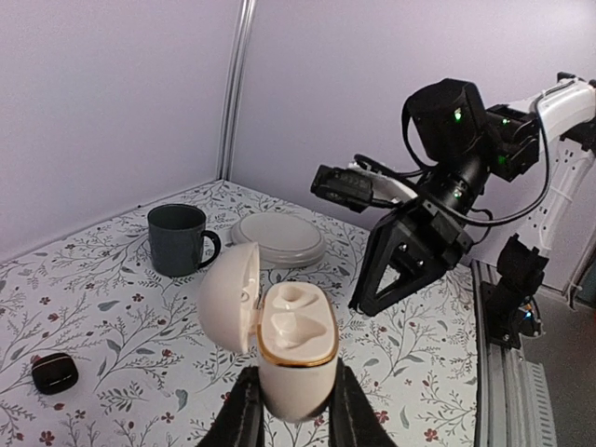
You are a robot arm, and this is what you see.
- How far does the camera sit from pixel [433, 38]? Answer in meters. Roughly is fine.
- Around 0.59 meters.
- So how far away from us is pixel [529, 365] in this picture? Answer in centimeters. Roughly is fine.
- Around 38 centimeters.
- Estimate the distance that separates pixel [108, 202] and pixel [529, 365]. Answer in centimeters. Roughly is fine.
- Around 84 centimeters.
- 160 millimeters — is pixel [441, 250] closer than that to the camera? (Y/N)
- N.
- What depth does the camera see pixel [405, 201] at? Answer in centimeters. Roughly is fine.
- Around 27 centimeters.
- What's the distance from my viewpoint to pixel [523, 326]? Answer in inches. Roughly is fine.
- Around 18 inches.
